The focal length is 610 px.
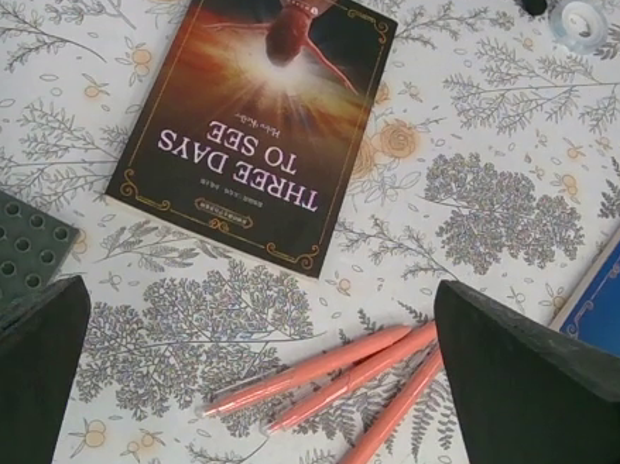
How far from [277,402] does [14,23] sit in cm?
30.1

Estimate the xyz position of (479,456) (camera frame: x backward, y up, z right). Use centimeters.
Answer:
(-12.2, -4.4, 3.3)

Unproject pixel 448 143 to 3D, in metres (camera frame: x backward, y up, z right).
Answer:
(-0.458, 0.066, 0.102)

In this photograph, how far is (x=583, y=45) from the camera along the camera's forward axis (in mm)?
513

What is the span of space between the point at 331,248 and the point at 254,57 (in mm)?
143

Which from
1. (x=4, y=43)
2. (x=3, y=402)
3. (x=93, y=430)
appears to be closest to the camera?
(x=3, y=402)

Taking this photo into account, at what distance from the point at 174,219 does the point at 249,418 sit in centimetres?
13.1

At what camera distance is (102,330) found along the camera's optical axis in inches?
14.12

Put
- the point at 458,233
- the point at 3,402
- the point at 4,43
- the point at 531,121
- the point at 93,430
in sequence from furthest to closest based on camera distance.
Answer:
the point at 531,121, the point at 458,233, the point at 4,43, the point at 93,430, the point at 3,402

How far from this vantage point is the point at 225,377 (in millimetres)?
374

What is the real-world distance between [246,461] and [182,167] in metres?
0.186

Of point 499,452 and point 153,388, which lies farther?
point 153,388

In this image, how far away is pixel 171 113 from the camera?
38.8 centimetres

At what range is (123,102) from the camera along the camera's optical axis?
0.393 m

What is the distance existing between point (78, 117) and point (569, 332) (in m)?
0.365

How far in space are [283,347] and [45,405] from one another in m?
0.273

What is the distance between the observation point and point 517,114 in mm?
482

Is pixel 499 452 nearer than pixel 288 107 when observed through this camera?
Yes

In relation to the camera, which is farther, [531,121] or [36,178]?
[531,121]

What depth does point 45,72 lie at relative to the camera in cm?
38.3

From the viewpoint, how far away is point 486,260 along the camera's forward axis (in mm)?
445

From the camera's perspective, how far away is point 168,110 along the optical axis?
38.8 centimetres

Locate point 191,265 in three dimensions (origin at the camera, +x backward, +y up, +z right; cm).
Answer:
(-38.3, -2.1, -7.6)
